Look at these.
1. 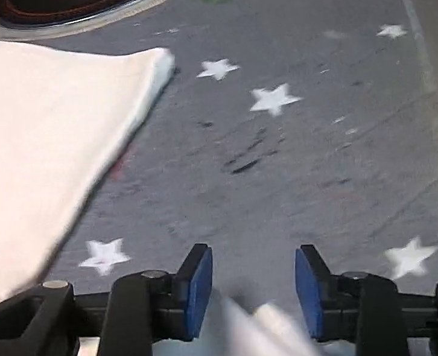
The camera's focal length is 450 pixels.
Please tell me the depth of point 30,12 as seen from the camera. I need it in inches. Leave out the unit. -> 16.5
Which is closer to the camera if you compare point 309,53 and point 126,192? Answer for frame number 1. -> point 126,192
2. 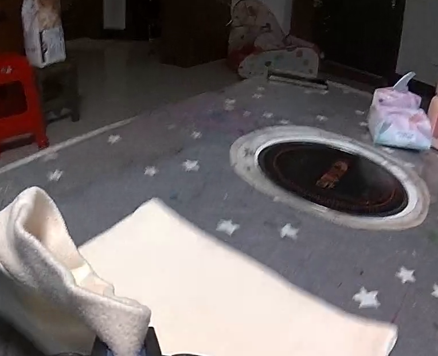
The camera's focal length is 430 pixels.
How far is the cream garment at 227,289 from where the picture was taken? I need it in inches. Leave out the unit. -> 14.5
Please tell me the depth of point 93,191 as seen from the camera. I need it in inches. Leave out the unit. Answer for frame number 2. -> 19.6
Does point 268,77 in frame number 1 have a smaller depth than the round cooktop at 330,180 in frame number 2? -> Yes.
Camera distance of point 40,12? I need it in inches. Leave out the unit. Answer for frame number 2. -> 81.0
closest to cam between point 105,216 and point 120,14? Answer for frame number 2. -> point 105,216
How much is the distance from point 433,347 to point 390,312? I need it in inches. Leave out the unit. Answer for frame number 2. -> 2.2
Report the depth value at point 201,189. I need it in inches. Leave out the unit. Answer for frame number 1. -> 9.9
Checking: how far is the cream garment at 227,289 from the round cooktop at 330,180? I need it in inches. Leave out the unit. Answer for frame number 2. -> 12.0
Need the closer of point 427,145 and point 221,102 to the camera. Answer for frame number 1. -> point 427,145
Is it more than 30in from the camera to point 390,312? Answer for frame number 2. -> No.
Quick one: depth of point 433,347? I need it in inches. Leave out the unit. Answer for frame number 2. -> 13.2
